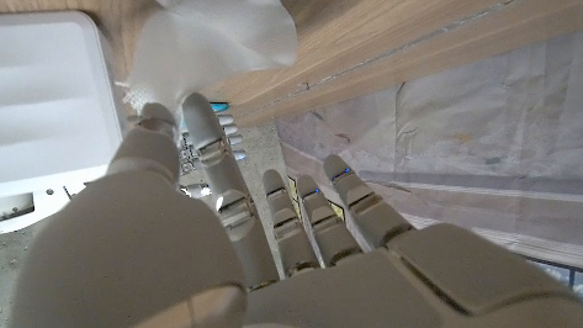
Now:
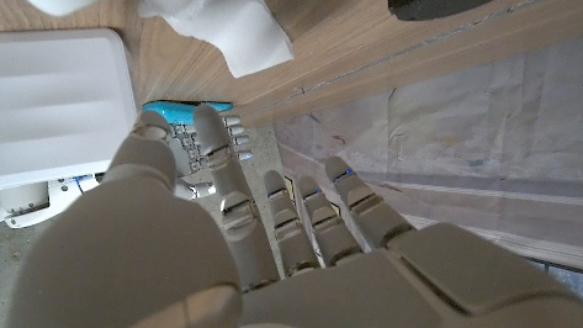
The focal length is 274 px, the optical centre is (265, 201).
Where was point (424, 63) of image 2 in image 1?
[439, 54]
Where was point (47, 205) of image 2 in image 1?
[32, 209]
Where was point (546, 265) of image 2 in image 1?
[572, 271]
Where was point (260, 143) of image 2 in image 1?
[262, 142]
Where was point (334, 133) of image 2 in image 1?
[338, 131]
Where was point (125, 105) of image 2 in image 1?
[102, 104]
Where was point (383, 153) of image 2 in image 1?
[391, 152]
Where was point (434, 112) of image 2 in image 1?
[446, 107]
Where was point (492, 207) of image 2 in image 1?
[511, 208]
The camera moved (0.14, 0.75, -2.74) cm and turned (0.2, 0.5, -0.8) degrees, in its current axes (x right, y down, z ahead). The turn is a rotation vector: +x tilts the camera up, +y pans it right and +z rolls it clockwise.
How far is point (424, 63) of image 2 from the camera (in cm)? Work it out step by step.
Same point in image 1: (439, 54)
Lens distortion: small, but non-square pixels can throw off triangulation
Depth ≈ 39.9 cm
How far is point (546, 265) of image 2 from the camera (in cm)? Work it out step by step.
Same point in image 1: (572, 271)
Lens distortion: small, but non-square pixels can throw off triangulation
Depth ≈ 43.3 cm
